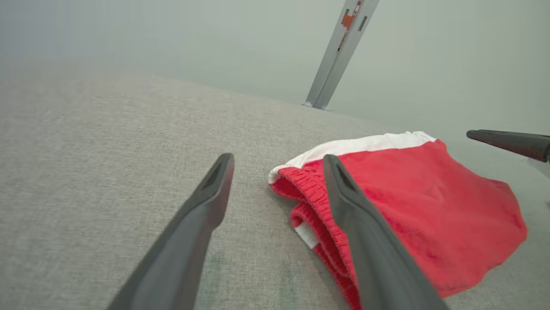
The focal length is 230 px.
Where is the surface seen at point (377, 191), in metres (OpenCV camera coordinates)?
(0.081, 0.029, 0.179)

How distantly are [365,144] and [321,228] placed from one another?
0.515 feet

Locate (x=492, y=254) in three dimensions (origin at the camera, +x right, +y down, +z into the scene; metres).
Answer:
(0.198, 0.091, 0.201)

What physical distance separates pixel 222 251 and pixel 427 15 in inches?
28.29

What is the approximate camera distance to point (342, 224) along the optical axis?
8.5 cm

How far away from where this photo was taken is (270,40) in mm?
568

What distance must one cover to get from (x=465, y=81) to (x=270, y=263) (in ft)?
2.78

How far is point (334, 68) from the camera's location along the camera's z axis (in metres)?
0.63

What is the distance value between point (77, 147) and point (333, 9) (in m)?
0.58

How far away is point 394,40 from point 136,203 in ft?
2.27

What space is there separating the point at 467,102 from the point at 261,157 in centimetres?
83.7

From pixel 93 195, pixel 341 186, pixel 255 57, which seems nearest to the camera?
pixel 341 186

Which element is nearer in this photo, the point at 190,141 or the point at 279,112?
the point at 190,141

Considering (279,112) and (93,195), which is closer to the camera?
(93,195)

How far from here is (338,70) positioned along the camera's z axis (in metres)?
0.64

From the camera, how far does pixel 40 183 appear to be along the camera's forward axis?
0.15 meters

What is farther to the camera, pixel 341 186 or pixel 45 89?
pixel 45 89

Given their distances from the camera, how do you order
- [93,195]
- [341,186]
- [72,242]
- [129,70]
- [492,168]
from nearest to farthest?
[341,186] < [72,242] < [93,195] < [129,70] < [492,168]

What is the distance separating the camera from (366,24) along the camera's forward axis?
0.56 m

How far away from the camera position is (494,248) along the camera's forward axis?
0.677 feet

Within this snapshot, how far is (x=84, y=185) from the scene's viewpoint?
162mm

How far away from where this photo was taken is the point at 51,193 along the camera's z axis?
0.494ft

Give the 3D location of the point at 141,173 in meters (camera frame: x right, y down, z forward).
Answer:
(-0.112, 0.015, 0.183)
